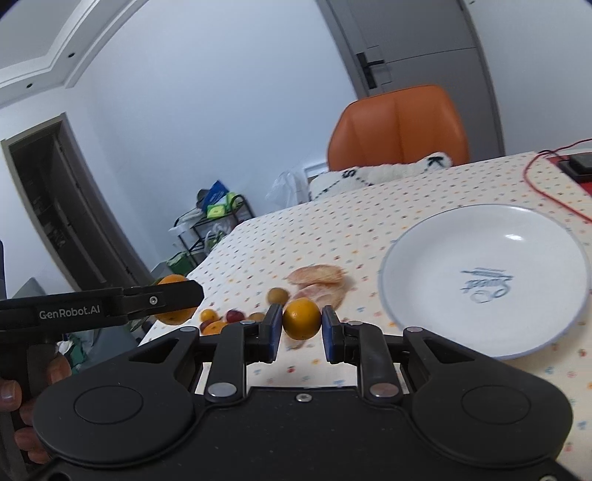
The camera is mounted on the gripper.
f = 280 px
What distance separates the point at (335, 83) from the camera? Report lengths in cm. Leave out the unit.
146.7
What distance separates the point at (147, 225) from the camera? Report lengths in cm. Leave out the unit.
242.4
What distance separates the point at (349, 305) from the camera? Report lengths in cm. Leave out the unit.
29.0
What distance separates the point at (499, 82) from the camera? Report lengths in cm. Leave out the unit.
107.9
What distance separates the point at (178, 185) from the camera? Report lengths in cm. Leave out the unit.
209.5
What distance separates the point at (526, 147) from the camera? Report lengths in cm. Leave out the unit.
106.2
